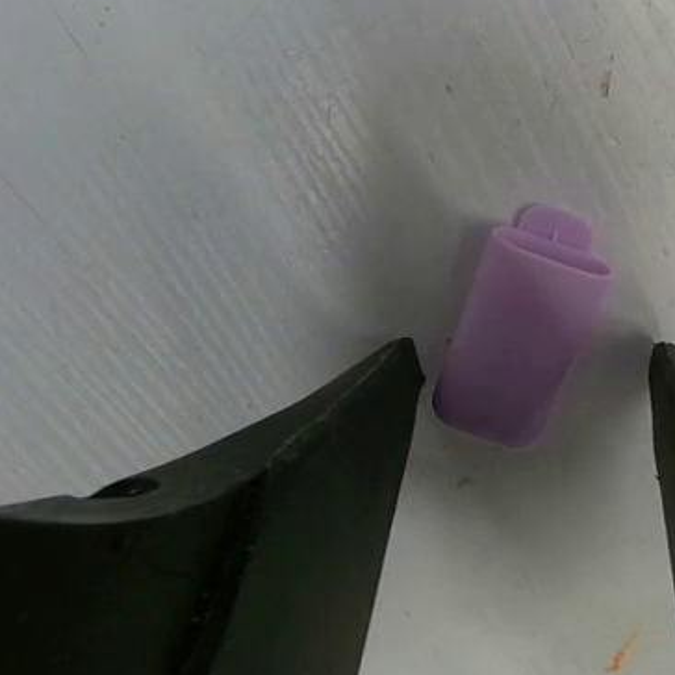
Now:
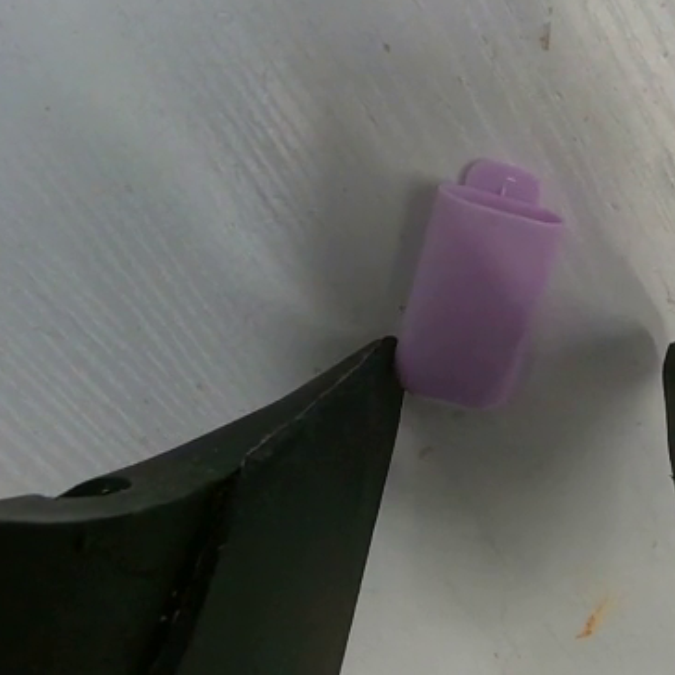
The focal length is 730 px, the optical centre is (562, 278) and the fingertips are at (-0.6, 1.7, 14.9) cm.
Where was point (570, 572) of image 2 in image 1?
[600, 606]
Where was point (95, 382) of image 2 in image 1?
[152, 397]
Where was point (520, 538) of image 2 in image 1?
[550, 568]
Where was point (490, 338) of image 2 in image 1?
[531, 381]
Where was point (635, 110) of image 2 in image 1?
out of view
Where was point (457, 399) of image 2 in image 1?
[496, 438]
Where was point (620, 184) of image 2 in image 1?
[672, 230]
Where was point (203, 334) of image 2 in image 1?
[256, 357]
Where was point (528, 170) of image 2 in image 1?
[581, 216]
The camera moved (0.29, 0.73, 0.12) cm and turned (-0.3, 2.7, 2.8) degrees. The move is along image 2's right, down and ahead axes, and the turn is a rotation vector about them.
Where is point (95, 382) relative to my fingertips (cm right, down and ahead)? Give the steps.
In image 1: (152, 397)
Lens distortion: small
With the camera's turn undone = (152, 397) rotated by (0.3, -2.7, -2.8) degrees = (112, 418)
Parallax in y = 418 - 382 = 36 px
Pixels from centre = 418 - 278 = 140 px
Depth = (focal length · move down - pixels from centre · move ahead) / parallax = (730 · 0.73 - 140 · 0.12) / 36 = (532.9 - 16.8) / 36 = 516.1 / 36 = 14.3 cm
Right of the camera ≈ -9.3 cm
Down from the camera ≈ 2.1 cm
Offset = (right, down, depth) - fingertips = (-9.3, 2.1, 14.3) - (-0.6, 1.7, 14.9) = (-8.7, 0.4, -0.6) cm
Is that point where the fingertips would close? no
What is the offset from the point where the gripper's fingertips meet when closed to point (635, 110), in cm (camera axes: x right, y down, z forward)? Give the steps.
In image 1: out of view, so can't triangulate
Estimated depth ≈ 13.8 cm
Right of the camera = (x - centre x) · depth / focal length = (635 - 562) · 13.8 / 730 = 1.4 cm
Down from the camera = (y - centre y) · depth / focal length = (110 - 278) · 13.8 / 730 = -3.2 cm
Offset = (right, down, depth) - fingertips = (1.4, -3.2, 13.8) - (-0.6, 1.7, 14.9) = (2.0, -4.9, -1.1) cm
Is that point where the fingertips would close? no
